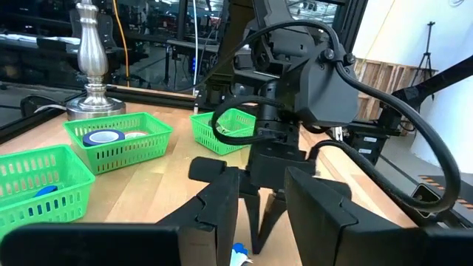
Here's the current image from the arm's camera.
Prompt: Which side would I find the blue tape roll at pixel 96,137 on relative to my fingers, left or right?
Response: left

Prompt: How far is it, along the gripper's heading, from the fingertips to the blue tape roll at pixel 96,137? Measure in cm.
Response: 28.6cm

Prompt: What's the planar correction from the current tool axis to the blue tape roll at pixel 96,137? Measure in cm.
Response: left by 25.6cm; down by 8.8cm

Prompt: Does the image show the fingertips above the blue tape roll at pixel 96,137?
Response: no

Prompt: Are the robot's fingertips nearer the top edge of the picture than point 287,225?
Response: yes

